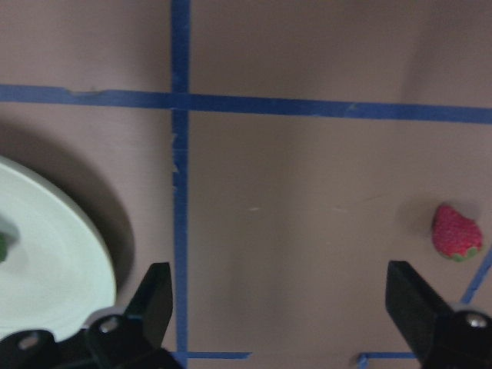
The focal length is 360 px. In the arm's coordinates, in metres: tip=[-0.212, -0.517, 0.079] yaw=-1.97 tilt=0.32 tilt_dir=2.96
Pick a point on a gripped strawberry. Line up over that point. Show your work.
Gripped strawberry: pixel (457, 234)
Where the gripper would land: (262, 179)
Offset right in the image ~ 0.125 m
Offset up in the image ~ -0.036 m
Image right, in the arm's axes = (cos(yaw), sin(yaw)) = (cos(-1.97), sin(-1.97)) = (-0.389, -0.921)
Image up, in the arm's axes = (-sin(yaw), cos(yaw)) = (0.921, -0.389)
Move = offset right * image right + offset up * image up = 0.125 * (-0.389, -0.921) + (-0.036) * (0.921, -0.389) = (-0.082, -0.101) m
New position = tip + move = (-0.212, -0.517) + (-0.082, -0.101) = (-0.294, -0.618) m
Distance to move = sqrt((-0.082)**2 + (-0.101)**2) = 0.130 m
Already lined up (within 0.02 m)? 0.130 >= 0.02, so no
